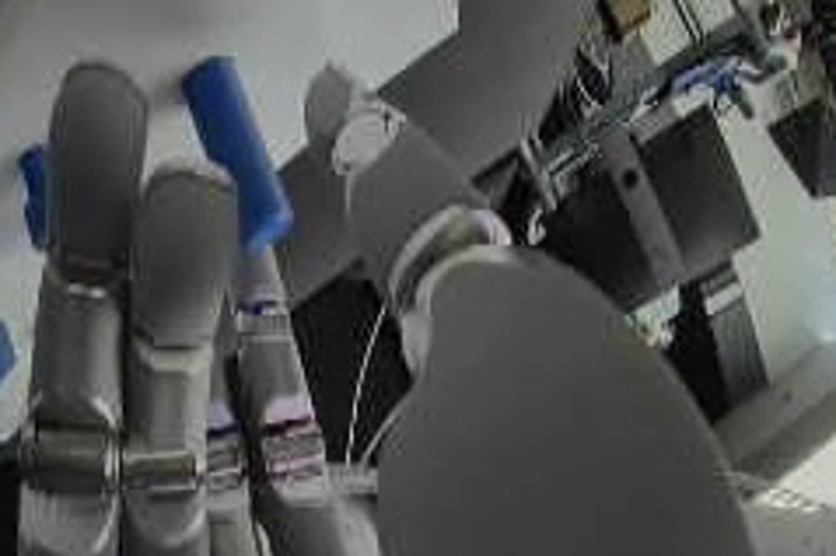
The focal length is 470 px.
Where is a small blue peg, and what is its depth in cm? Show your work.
Position in the image: (232, 145)
Edge pixels: (200, 61), (275, 242)
Apparent span = √((275 - 200)² + (242 - 61)²) = 196 px
True span ≈ 4.7 cm
Depth = focal length × true span / apparent span = 470 × 4.7 / 196 = 11.3 cm
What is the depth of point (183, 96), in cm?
12.6
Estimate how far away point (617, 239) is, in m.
1.11
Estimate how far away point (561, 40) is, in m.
0.31
